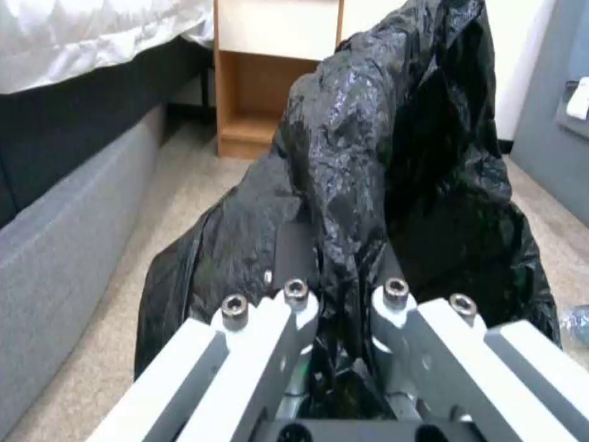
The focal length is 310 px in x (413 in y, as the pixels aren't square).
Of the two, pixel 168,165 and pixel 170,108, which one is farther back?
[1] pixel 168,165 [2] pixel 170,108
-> [2]
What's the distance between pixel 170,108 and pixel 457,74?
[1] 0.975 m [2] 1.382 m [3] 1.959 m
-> [2]
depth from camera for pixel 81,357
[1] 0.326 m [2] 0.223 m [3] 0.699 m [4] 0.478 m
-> [4]
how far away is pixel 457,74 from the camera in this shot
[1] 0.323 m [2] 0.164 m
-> [2]
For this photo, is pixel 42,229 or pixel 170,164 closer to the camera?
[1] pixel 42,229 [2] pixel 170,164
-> [1]
